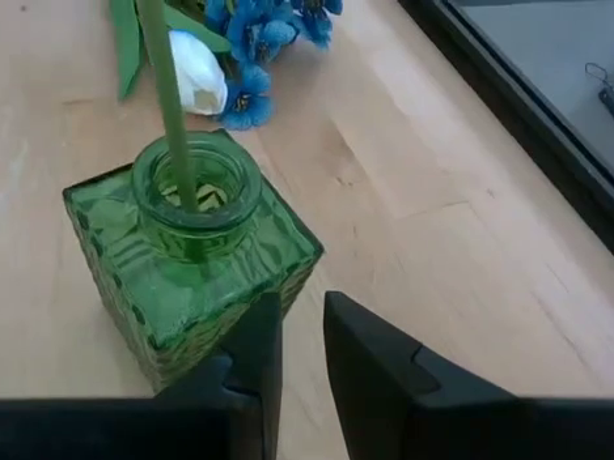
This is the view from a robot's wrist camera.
Would the bright-blue flower at (248, 111) take up more of the picture if it were relocated to the green vase at (183, 265)'s position?
Answer: Yes
Would the green vase at (183, 265) get closer to the centre if the camera's view shifted left?
Answer: Yes
If the bright-blue flower at (248, 111) is ranked as more distant from the camera than the green vase at (183, 265), is that ranking correct or wrong?
Answer: Correct
In a list sorted by decreasing x-coordinate, would an object exactly at the image centre come after or before the green vase at (183, 265)?
Answer: Before
